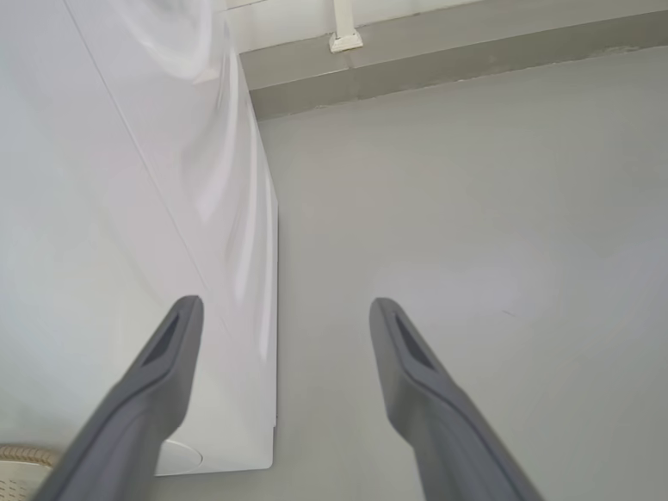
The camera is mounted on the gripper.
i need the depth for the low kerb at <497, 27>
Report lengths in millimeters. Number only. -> 969
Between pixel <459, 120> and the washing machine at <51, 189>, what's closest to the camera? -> washing machine at <51, 189>
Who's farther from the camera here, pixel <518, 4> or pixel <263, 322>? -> pixel <518, 4>
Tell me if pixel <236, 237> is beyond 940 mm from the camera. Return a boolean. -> false
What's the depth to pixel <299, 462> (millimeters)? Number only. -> 411
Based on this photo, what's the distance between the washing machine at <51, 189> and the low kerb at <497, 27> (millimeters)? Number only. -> 1033
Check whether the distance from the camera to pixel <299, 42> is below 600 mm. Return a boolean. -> false
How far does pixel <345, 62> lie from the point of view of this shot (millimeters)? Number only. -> 976
